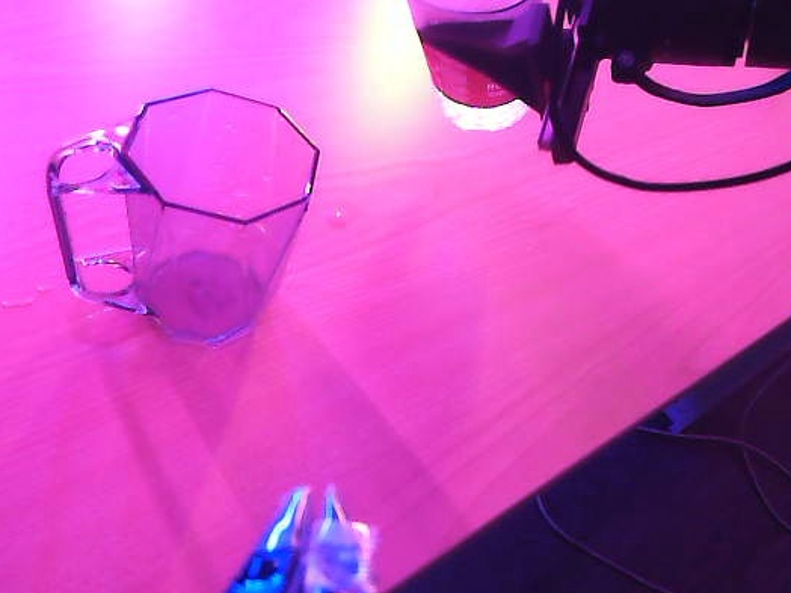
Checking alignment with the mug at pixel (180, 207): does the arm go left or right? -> left
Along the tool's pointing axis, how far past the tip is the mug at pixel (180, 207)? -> about 17.0 centimetres
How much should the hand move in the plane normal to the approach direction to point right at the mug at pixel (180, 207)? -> left by 7.0 centimetres; down by 3.5 centimetres
